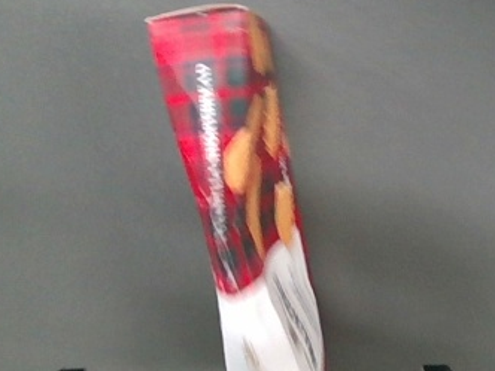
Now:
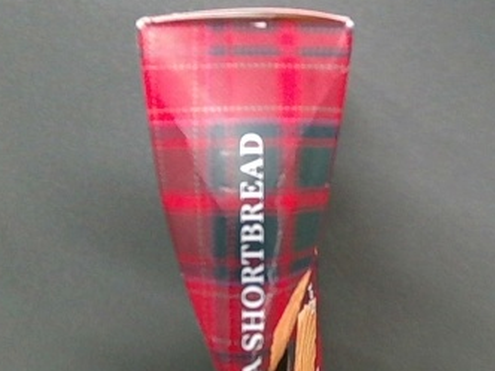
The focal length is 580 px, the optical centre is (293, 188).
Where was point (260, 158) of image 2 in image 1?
[215, 80]
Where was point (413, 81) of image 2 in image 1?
[329, 33]
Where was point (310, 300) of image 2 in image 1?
[287, 187]
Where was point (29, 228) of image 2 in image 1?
[101, 173]
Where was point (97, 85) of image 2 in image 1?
[128, 73]
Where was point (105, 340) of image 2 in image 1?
[161, 238]
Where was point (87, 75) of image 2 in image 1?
[121, 68]
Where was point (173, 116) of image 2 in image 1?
[172, 68]
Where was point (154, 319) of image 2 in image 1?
[190, 219]
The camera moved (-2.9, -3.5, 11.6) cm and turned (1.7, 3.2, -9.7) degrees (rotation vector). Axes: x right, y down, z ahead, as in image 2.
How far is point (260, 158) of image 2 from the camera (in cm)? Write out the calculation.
Same point in image 1: (215, 80)
Lens distortion: small
With the camera's turn undone = (215, 80) rotated by (-1.7, -3.2, 9.7) degrees = (200, 82)
Parallax in y = 82 - 158 = -76 px
Pixels from centre = 82 - 188 = -106 px
Depth = (focal length * move down - pixels from centre * move ahead) / parallax = (580 * (-3.5) - (-106) * 11.6) / (-76) = (-2030 - (-1229.6)) / (-76) = -800.4 / (-76) = 10.5 cm
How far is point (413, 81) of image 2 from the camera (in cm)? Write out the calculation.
Same point in image 1: (329, 33)
Lens distortion: small
With the camera's turn undone = (329, 33) rotated by (-1.7, -3.2, 9.7) degrees = (320, 57)
Parallax in x = 320 - 413 = -93 px
Pixels from centre = 320 - 293 = 27 px
Depth = (focal length * move right - pixels from centre * move ahead) / parallax = (580 * (-2.9) - 27 * 11.6) / (-93) = (-1682 - 313.2) / (-93) = -1995.2 / (-93) = 21.5 cm
